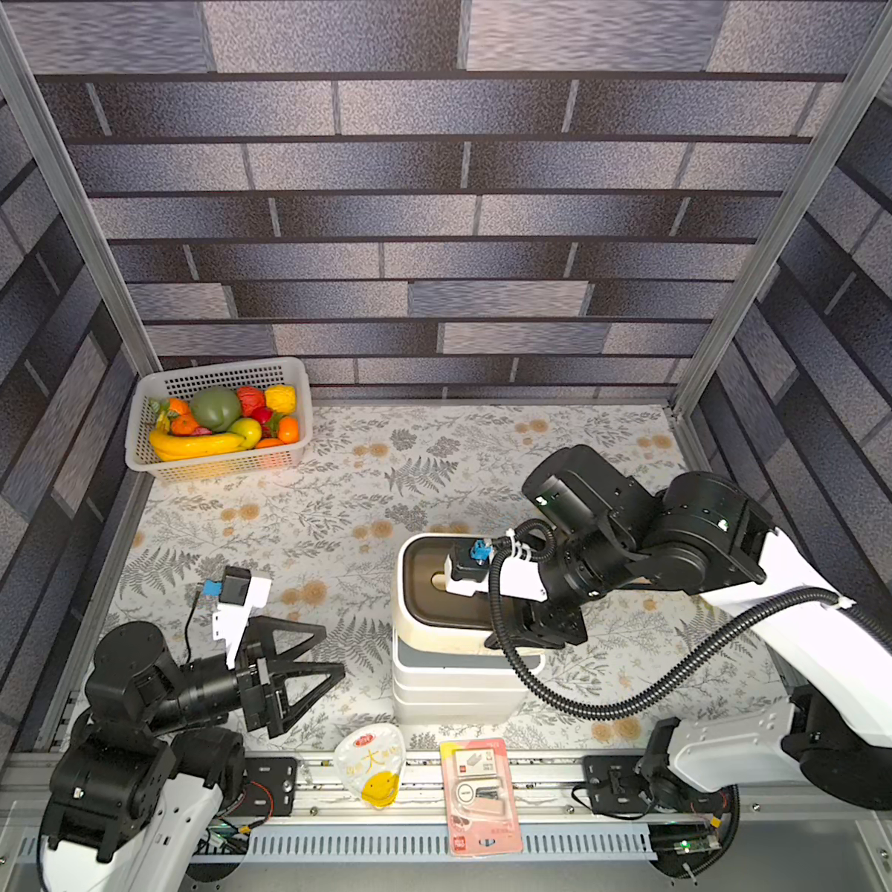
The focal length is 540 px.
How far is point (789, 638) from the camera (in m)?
0.40
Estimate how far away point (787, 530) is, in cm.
93.6
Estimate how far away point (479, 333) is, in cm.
114.1
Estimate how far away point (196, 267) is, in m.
1.01
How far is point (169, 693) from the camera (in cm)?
49.9
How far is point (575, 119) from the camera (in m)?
0.84
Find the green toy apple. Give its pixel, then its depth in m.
(250, 428), 1.068 m
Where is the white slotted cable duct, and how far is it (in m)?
(383, 843), 0.721 m
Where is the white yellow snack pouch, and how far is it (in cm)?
(369, 759), 69.8 cm
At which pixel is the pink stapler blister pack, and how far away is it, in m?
(478, 777), 0.751 m
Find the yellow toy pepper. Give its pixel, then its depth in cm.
(281, 398), 116.6 cm
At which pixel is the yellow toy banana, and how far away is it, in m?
(164, 446), 1.068 m
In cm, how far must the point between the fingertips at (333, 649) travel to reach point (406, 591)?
10.5
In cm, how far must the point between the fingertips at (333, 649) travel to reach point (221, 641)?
11.8
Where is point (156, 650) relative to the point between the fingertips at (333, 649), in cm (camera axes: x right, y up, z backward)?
-14.1, 4.1, 11.5
